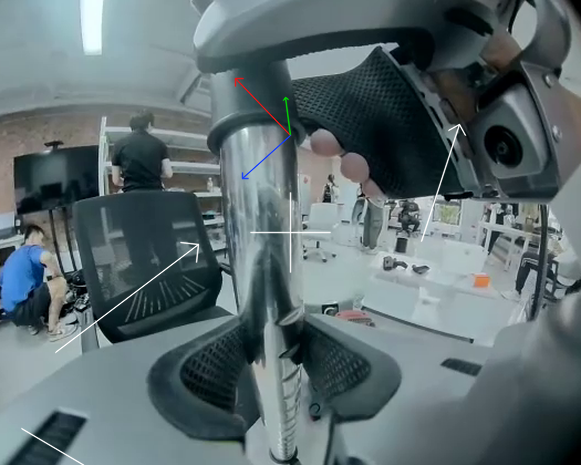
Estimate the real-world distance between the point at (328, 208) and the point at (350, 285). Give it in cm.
147 centimetres.

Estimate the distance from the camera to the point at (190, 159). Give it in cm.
266 centimetres.

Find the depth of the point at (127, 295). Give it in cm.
39 centimetres.

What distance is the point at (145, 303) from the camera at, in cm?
44 centimetres.

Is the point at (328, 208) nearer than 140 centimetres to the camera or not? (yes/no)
No.

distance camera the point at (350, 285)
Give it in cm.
199 centimetres.

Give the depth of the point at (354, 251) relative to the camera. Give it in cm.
335 centimetres.

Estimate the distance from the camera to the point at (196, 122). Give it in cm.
265 centimetres.

